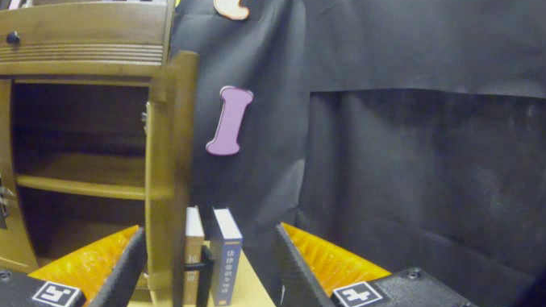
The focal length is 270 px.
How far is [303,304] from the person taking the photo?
94 millimetres

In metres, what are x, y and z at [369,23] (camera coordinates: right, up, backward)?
(0.396, 0.521, -0.810)

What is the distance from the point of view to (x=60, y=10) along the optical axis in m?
0.277

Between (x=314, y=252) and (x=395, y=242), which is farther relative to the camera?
(x=395, y=242)

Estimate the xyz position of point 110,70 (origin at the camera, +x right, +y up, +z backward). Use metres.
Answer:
(-0.261, 0.154, -0.342)

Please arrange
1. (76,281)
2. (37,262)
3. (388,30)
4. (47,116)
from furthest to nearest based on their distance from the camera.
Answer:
1. (388,30)
2. (47,116)
3. (37,262)
4. (76,281)

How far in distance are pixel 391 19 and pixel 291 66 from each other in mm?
491

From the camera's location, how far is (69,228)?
2.099 ft

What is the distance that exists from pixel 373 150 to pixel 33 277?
94.0 cm

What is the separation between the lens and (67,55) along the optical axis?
306 millimetres

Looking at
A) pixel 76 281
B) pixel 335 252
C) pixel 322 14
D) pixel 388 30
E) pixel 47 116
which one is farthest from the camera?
pixel 322 14

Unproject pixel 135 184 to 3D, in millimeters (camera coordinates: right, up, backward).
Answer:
(-267, -76, -454)

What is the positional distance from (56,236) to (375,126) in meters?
1.154

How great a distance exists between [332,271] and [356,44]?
0.980 metres

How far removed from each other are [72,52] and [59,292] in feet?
1.466

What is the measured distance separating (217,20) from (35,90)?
30.42 inches

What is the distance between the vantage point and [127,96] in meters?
0.676

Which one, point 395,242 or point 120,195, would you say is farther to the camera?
point 395,242

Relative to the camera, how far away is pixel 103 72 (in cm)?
33.8

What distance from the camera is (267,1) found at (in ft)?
3.274

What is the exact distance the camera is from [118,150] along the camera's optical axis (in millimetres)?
686

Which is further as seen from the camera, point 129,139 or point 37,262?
point 129,139

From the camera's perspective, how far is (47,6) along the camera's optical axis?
0.859 ft
